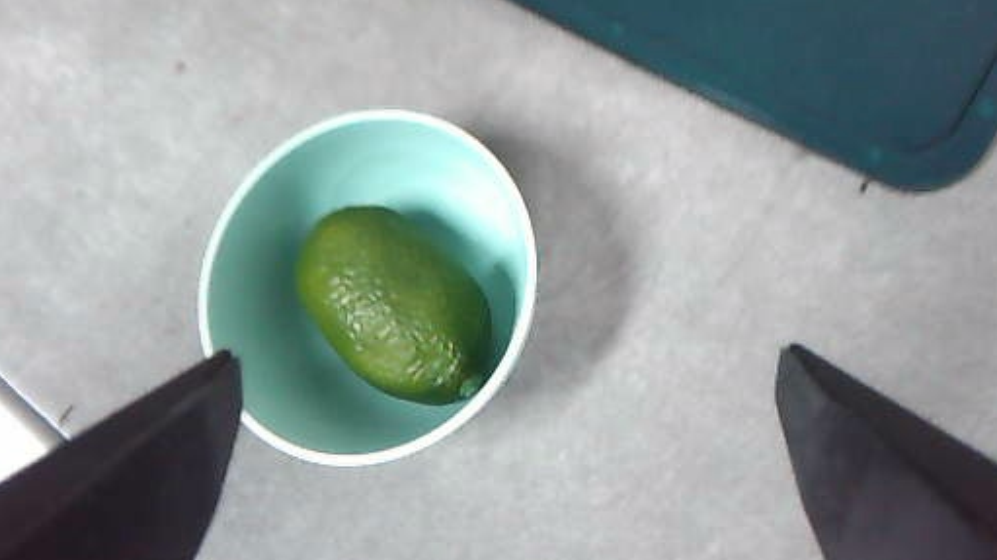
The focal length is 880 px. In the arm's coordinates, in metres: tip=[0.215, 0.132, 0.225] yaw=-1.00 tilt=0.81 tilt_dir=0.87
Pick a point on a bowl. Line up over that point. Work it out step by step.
Bowl: pixel (262, 215)
Spot straight below the gripper: (677, 468)
Error right in the picture ~ -0.140 m
Error up in the picture ~ 0.087 m
Picture right, in the arm's axes = (cos(yaw), sin(yaw)) = (cos(-1.00), sin(-1.00)) = (0.540, -0.841)
Picture up, in the arm's axes = (-sin(yaw), cos(yaw)) = (0.841, 0.540)
Move = error right * picture right + error up * picture up = -0.140 * (0.540, -0.841) + 0.087 * (0.841, 0.540) = (-0.002, 0.165) m
Goal = tip + move = (0.215, 0.132) + (-0.002, 0.165) = (0.213, 0.297) m
Length of the move = sqrt((-0.002)**2 + 0.165**2) = 0.165 m
Lined up before the move (within 0.02 m)? 0.165 >= 0.02, so no
